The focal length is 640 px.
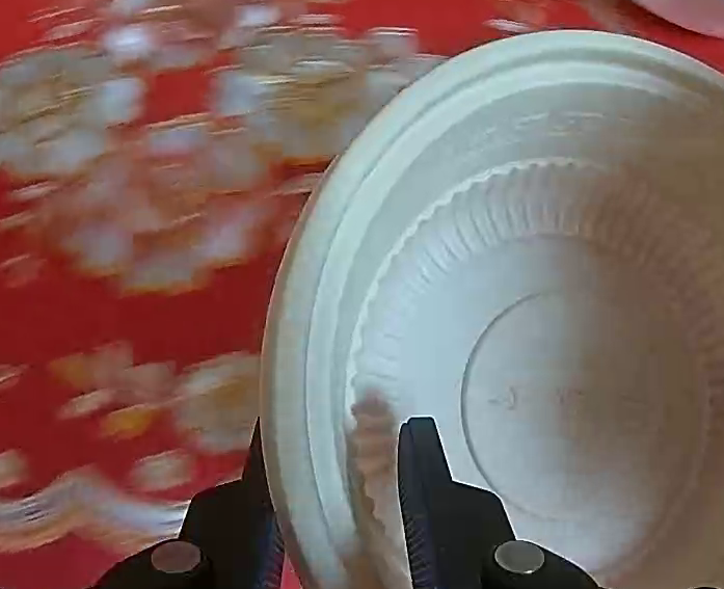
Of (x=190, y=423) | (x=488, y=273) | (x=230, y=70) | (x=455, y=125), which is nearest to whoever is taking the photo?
(x=455, y=125)

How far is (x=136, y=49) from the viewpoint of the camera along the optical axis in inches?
7.77

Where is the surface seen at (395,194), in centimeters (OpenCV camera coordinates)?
(0.6, -1.8, 11.4)

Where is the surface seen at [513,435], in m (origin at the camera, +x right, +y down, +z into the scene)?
(0.034, 0.031, 0.138)

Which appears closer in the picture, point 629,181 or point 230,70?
point 629,181

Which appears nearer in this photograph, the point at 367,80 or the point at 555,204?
the point at 555,204

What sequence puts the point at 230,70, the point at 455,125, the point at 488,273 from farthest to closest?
the point at 230,70, the point at 488,273, the point at 455,125

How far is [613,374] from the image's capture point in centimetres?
14.6

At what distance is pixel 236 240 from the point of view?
184mm

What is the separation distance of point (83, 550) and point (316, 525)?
0.343ft

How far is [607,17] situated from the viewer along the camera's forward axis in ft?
0.739

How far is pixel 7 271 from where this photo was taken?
173 mm

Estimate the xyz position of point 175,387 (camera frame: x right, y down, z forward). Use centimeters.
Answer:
(-5.2, 2.6, 17.1)

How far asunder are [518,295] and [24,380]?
0.137 metres

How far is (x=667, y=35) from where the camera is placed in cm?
22.7

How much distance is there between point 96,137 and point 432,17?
0.405 feet

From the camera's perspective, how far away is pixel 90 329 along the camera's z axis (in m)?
0.172

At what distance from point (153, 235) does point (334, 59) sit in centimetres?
8.4

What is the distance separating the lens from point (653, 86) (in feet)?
0.430

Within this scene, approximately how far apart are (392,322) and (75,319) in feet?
0.328

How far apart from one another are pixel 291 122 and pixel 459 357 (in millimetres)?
100

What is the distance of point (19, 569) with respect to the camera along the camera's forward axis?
0.152 m

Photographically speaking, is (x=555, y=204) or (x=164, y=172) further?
(x=164, y=172)
